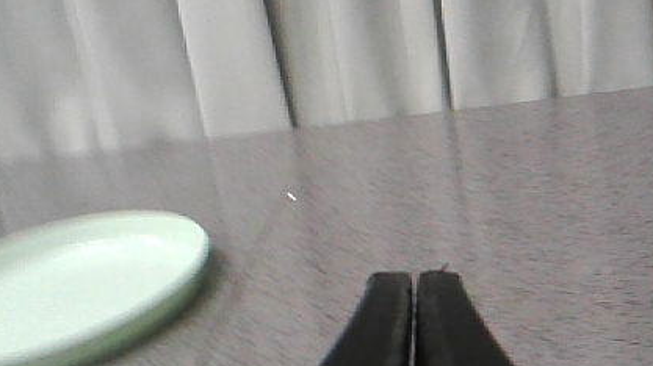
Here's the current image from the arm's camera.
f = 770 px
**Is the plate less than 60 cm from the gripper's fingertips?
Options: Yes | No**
Yes

